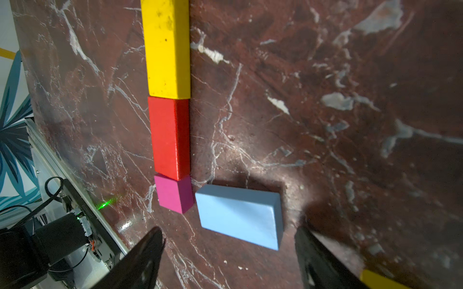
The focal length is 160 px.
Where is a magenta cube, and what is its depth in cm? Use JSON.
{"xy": [172, 193], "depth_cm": 13.7}
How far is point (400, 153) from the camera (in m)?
0.071
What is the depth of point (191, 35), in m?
0.109
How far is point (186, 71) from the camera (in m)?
0.113
